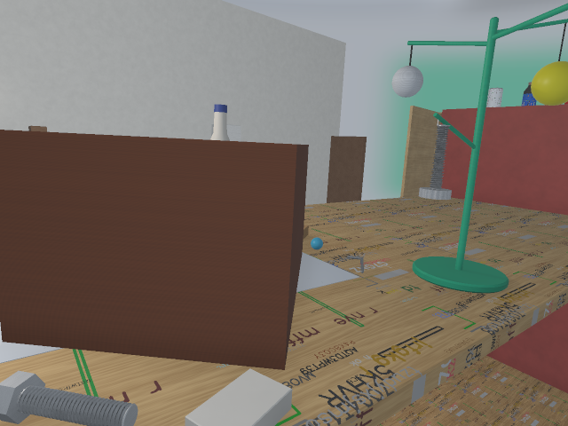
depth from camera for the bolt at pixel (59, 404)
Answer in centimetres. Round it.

27cm

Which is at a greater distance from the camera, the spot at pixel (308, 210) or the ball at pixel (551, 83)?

the spot at pixel (308, 210)

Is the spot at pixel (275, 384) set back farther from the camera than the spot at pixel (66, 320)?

no

